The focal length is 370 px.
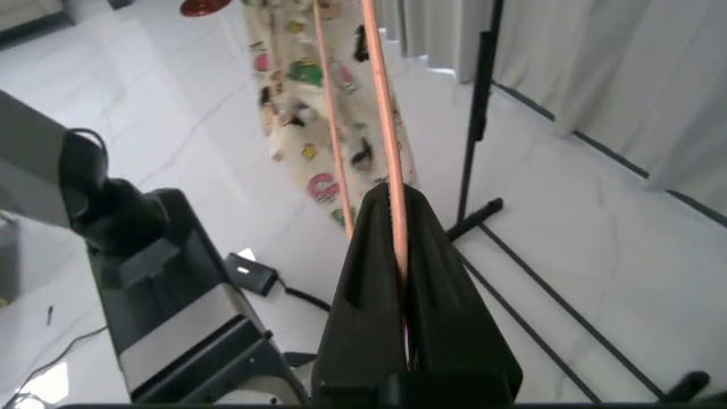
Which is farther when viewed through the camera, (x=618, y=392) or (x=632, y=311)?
(x=632, y=311)

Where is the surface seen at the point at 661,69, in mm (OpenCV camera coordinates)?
(963, -435, 1164)

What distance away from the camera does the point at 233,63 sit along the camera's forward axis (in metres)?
2.219

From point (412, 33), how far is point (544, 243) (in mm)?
1232

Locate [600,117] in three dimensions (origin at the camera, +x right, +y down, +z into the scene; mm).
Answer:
(921, -339, 1404)

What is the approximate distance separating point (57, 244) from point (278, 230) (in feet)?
3.081

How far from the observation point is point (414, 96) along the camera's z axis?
1809 mm

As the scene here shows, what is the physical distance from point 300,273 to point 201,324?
914mm

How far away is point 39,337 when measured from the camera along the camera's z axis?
4.138 feet

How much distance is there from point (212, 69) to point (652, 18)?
2102 millimetres

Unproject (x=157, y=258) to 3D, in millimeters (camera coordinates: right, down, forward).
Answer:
(-261, 68, 470)

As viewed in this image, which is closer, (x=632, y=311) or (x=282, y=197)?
(x=632, y=311)

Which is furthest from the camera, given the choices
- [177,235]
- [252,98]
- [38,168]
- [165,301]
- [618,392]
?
[252,98]

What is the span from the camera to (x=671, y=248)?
118.3 centimetres

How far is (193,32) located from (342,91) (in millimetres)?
2493

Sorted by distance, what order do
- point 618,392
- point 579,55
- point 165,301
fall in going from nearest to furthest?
point 165,301, point 618,392, point 579,55

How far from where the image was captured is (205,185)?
1.636 metres

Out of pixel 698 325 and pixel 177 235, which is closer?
pixel 177 235

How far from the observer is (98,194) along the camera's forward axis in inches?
15.95

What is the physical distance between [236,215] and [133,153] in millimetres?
777

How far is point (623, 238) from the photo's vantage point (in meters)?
1.229

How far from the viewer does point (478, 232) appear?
4.318ft

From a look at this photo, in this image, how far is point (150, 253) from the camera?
473 mm
